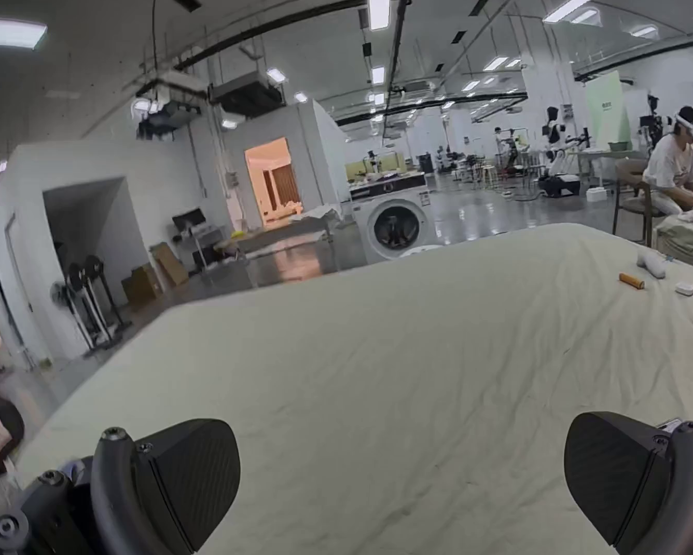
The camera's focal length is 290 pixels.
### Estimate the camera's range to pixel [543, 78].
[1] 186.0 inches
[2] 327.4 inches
1

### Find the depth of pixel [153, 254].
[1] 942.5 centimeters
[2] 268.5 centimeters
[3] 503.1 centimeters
3

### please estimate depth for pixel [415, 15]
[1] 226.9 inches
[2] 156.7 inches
1

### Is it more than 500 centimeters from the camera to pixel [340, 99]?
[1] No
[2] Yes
2

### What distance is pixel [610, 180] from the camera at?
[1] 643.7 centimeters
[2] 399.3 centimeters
2

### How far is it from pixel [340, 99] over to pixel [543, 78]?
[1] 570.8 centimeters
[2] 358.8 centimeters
1

